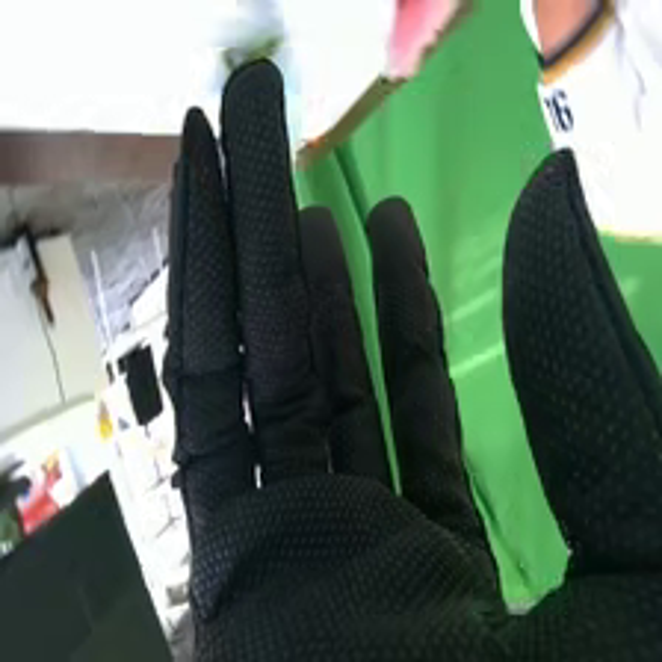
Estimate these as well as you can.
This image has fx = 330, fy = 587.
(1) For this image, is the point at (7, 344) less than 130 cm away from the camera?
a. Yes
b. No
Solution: b. No
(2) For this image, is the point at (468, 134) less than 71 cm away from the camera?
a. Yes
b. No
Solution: b. No
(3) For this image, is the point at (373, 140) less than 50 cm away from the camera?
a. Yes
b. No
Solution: b. No
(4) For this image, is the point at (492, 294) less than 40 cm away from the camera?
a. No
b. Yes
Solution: a. No
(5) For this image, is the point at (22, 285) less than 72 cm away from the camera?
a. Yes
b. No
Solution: b. No
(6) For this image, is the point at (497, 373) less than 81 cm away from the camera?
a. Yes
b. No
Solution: b. No
